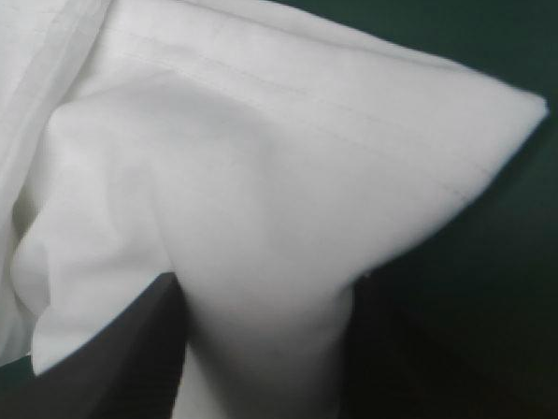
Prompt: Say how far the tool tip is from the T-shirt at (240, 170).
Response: Around 4 cm

